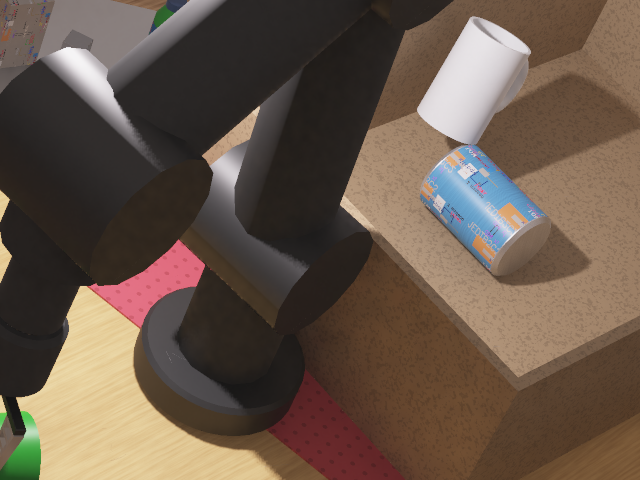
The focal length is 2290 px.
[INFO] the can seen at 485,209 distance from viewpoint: 210 centimetres.
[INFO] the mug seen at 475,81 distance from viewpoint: 211 centimetres.
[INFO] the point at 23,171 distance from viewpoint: 148 centimetres.
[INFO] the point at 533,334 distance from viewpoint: 210 centimetres.
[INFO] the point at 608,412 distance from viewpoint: 200 centimetres.
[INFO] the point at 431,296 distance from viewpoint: 184 centimetres.
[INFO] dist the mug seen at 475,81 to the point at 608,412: 33 centimetres.
